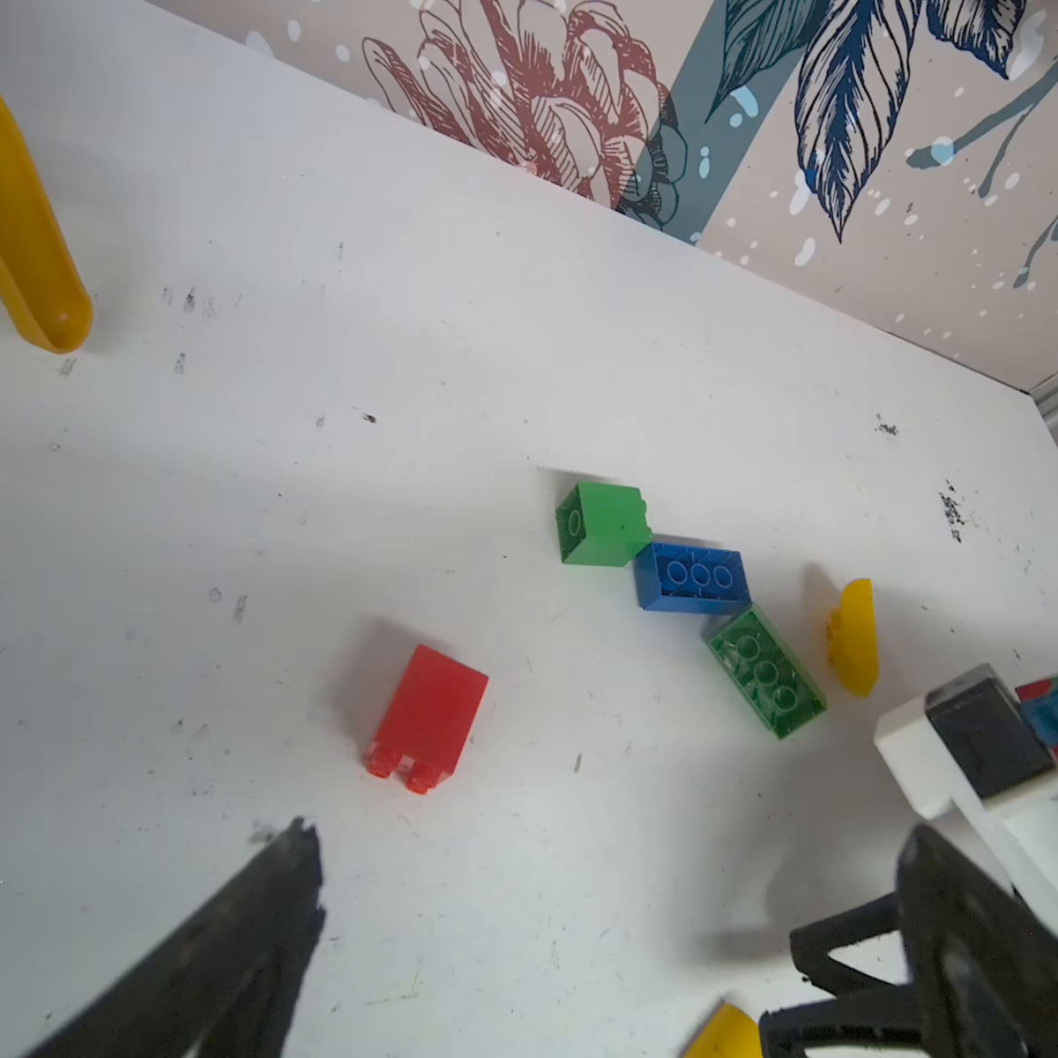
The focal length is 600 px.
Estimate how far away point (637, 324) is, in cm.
45.2
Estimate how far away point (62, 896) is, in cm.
18.3
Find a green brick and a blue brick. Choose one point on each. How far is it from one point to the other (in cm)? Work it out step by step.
Green brick: pixel (776, 685), depth ≈ 32.7 cm
Blue brick: pixel (688, 578), depth ≈ 33.4 cm
Gap across the image ≈ 7.2 cm
Depth gap = 33.4 - 32.7 = 0.7 cm
Distance = sqrt(gap across the image^2 + depth gap^2) = sqrt(7.2^2 + 0.7^2) = 7.2 cm
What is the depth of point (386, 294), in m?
0.351
